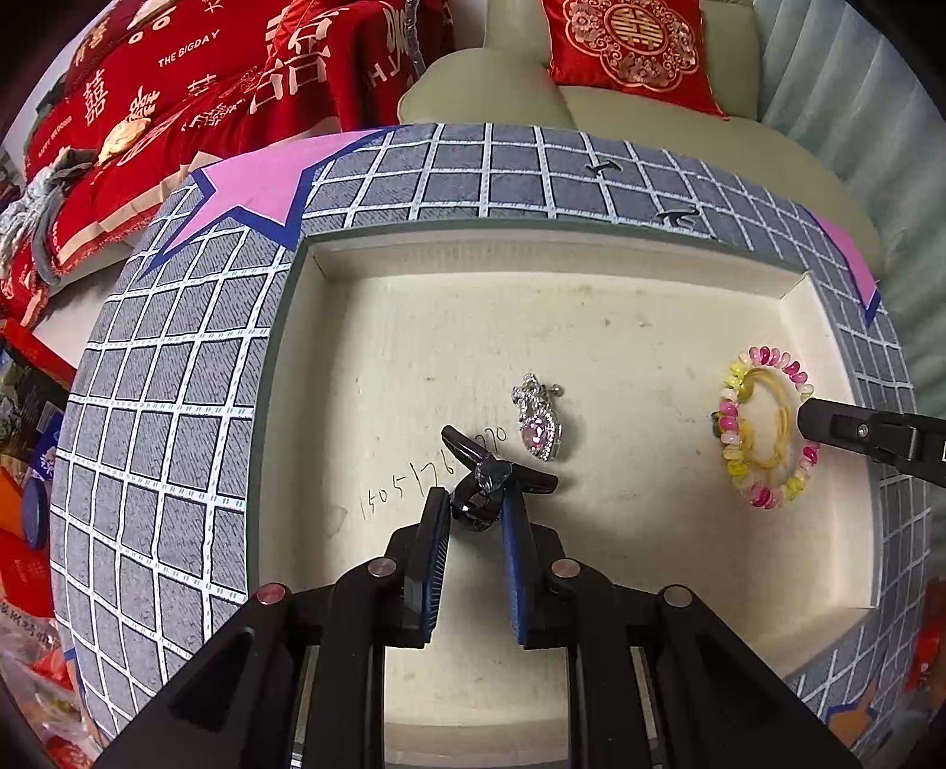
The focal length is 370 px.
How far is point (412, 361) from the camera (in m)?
0.152
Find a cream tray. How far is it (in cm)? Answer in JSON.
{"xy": [591, 277], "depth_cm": 16.9}
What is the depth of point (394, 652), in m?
0.112
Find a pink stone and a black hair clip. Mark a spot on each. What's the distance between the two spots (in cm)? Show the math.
Pink stone: at (538, 423), depth ≈ 13.3 cm
Black hair clip: at (496, 469), depth ≈ 12.1 cm
Gap across the image ≈ 2.2 cm
Depth gap = 13.3 - 12.1 = 1.2 cm
Distance = √(gap across the image² + depth gap²) = √(2.2² + 1.2²) = 2.5 cm
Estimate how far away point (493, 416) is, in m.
0.144
